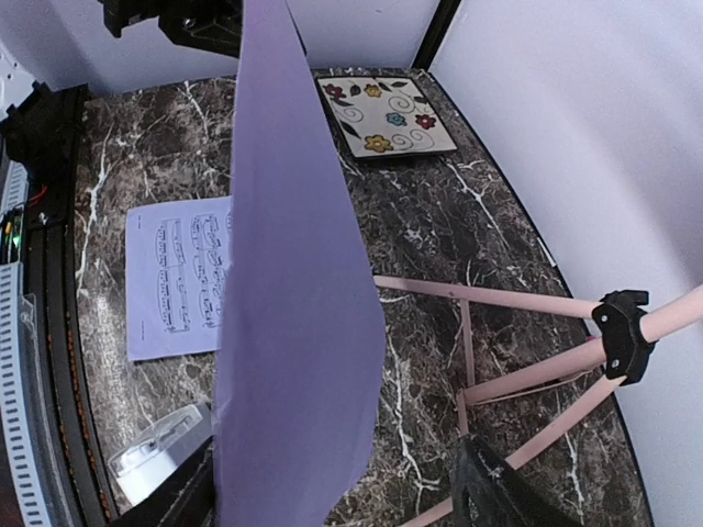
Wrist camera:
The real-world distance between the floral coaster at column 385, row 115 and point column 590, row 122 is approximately 35.2 centimetres.
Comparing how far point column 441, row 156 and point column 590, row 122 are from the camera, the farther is point column 441, row 156.
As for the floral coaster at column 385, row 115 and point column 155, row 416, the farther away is the floral coaster at column 385, row 115.
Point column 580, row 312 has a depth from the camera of 22.4 centimetres.
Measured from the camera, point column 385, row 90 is 66.3 centimetres away.
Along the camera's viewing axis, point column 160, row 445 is 18.2 centimetres out.
